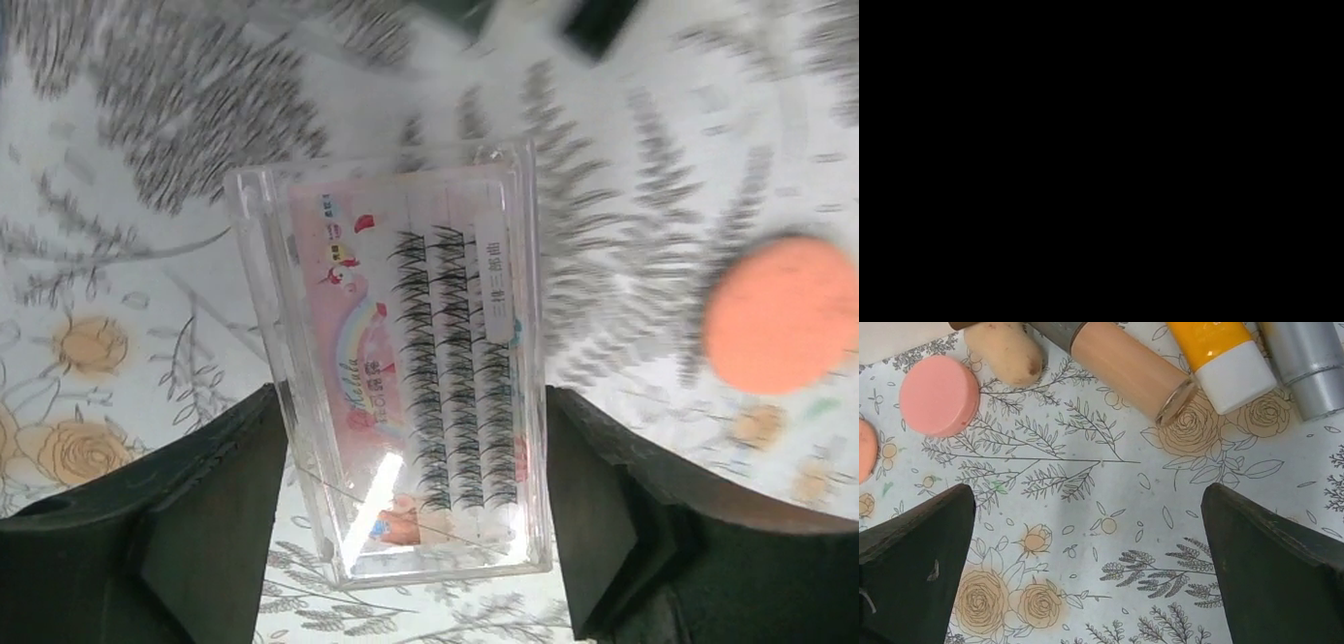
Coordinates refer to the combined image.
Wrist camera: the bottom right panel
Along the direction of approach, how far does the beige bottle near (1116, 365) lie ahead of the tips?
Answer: 100 mm
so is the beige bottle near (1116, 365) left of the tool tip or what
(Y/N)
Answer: N
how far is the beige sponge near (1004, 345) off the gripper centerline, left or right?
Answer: left by 50 mm
